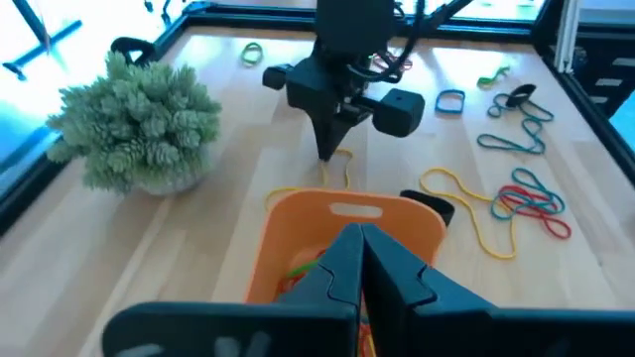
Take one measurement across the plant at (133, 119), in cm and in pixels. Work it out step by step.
Physical span ≈ 12.2 cm
Opposite edges: (120, 191), (143, 68)
Apparent span = sqrt((143 - 120)^2 + (191 - 68)^2) = 125 px
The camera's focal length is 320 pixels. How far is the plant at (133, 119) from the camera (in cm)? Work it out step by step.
Distance from the camera = focal length * physical span / apparent span = 320 * 12.2 / 125 = 31.2 cm
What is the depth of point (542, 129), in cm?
46.2
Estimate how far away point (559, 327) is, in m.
0.034
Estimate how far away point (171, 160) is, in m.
0.290
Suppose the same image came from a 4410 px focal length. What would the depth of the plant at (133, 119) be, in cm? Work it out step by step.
Distance from the camera = focal length * physical span / apparent span = 4410 * 12.2 / 125 = 430.4 cm
